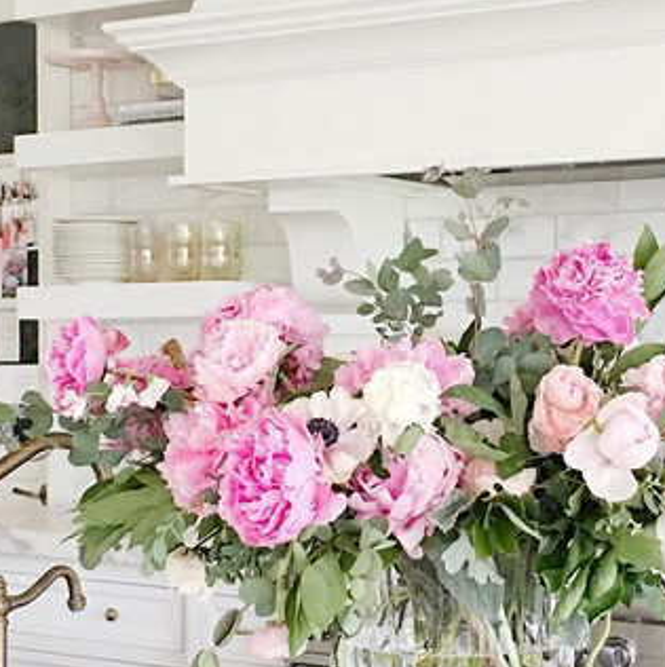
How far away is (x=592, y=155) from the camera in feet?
9.46

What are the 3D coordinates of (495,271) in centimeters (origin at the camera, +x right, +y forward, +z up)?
(11, 112, 4)

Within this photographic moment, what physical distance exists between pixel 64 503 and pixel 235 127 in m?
1.21

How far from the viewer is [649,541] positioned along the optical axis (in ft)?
3.34

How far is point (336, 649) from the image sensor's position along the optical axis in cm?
116

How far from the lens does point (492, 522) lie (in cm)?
106

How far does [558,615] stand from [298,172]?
2173mm

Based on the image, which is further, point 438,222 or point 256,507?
point 438,222

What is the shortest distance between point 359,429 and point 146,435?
0.19 meters

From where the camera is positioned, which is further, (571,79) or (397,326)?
(571,79)

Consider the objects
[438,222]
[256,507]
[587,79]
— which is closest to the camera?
[256,507]

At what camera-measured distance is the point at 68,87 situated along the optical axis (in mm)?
4226

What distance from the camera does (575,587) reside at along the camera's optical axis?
1.06m

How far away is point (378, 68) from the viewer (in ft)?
10.1

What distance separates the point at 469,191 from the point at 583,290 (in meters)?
0.11

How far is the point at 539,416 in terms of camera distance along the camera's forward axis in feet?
3.41

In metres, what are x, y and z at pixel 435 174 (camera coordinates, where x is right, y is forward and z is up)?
(0.07, 1.09, 0.11)

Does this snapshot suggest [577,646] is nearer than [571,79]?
Yes

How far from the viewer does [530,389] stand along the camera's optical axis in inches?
42.9

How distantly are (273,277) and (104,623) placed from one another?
38.0 inches

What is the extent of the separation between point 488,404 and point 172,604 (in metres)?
2.40

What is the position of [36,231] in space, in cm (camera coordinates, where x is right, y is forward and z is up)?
(-82, 447, 28)

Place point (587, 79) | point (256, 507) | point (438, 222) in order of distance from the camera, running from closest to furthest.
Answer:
point (256, 507) → point (587, 79) → point (438, 222)
